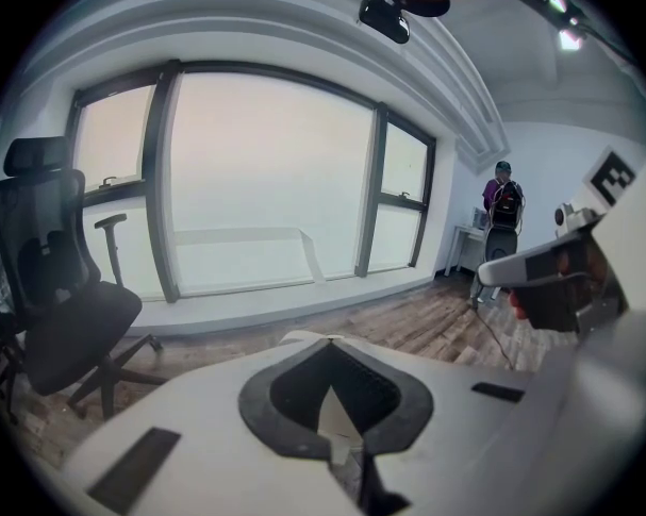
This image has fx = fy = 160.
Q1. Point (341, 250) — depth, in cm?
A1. 150.8 centimetres from the camera.

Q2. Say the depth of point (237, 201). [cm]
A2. Roughly 101.1 centimetres from the viewpoint.

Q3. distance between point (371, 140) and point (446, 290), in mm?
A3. Around 1812 millimetres, point to point.

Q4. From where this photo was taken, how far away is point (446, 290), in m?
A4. 1.576 metres.

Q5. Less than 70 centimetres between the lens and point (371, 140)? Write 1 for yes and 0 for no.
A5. 0

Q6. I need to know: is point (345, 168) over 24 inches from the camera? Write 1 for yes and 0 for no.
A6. 1

